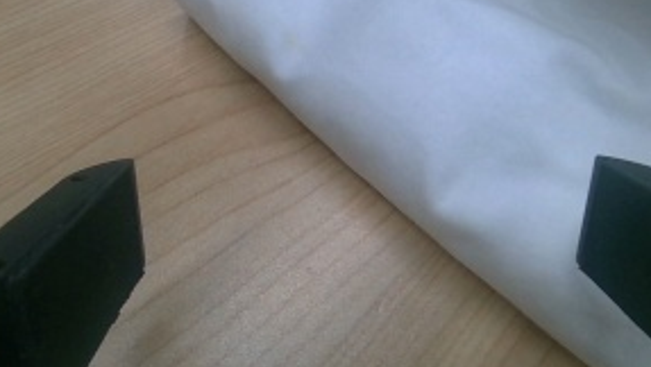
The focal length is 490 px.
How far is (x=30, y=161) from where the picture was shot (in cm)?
13.1

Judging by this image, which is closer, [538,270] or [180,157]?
[538,270]

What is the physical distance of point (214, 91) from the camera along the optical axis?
150 millimetres

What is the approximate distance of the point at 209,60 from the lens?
0.514 feet

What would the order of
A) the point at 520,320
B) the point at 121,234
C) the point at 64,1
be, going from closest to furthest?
1. the point at 121,234
2. the point at 520,320
3. the point at 64,1

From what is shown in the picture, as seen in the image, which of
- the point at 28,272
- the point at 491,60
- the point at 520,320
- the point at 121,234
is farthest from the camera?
the point at 520,320

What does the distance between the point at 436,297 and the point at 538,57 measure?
61mm

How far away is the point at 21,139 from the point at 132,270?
2.99 inches

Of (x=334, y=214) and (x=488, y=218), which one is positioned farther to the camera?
(x=334, y=214)

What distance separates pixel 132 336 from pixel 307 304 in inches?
1.59

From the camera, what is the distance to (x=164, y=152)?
137 millimetres

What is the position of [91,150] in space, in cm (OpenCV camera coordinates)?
(-6.6, -0.9, 13.5)

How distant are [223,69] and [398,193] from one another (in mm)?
72

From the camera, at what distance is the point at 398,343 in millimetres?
118

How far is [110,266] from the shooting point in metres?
0.08

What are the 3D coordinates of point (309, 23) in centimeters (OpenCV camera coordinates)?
(-0.4, -3.5, 10.5)

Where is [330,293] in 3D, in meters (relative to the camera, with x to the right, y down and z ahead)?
(0.001, 0.027, 0.122)

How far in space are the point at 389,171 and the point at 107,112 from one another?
3.43 inches

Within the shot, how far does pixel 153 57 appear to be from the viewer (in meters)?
0.15

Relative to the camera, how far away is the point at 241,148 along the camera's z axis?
0.460ft

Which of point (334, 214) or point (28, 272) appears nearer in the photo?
point (28, 272)

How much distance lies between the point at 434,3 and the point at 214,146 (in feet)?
0.23

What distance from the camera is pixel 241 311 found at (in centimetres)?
11.7
